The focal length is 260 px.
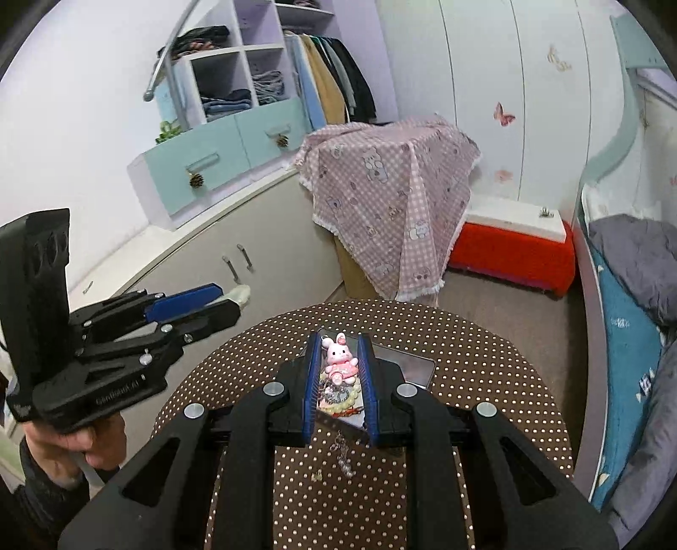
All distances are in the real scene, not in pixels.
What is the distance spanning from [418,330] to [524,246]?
1063mm

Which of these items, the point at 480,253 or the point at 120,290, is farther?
the point at 480,253

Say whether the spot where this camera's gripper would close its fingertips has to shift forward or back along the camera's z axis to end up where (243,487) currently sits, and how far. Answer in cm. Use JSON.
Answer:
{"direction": "back", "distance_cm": 9.1}

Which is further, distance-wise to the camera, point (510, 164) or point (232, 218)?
point (510, 164)

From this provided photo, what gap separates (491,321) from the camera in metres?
1.09

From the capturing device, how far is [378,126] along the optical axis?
1.25 m

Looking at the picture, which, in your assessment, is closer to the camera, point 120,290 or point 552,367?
point 120,290

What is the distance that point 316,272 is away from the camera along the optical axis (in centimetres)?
123.7

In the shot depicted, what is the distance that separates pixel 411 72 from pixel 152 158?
1330 millimetres

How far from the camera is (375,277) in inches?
44.77

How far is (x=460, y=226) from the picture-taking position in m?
1.18

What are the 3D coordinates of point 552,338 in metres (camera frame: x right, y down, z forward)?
(1.024, 0.301, 0.903)

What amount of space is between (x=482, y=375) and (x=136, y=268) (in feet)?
2.76

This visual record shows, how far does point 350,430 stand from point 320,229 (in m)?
1.02

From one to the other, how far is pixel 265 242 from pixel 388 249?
0.47 m

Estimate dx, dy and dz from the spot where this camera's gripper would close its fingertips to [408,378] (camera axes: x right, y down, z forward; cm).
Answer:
(6.6, 6.2, 9.9)

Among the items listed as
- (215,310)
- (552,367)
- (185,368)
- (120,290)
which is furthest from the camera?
(552,367)

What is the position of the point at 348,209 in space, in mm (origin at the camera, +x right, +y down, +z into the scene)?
(44, -271, 1047)

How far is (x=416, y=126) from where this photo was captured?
1.01 metres

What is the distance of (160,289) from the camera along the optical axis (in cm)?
64.0

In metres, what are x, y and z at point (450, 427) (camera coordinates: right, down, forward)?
(0.032, 0.043, 0.060)

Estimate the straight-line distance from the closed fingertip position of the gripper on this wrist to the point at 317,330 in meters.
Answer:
0.27

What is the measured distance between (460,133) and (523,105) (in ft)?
1.40

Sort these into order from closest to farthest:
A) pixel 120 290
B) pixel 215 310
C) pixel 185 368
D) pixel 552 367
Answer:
1. pixel 215 310
2. pixel 120 290
3. pixel 185 368
4. pixel 552 367

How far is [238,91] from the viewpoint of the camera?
790 mm

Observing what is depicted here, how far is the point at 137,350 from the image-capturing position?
0.326ft

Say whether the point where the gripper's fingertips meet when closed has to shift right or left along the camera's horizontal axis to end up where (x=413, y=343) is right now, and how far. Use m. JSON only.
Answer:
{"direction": "right", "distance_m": 0.102}
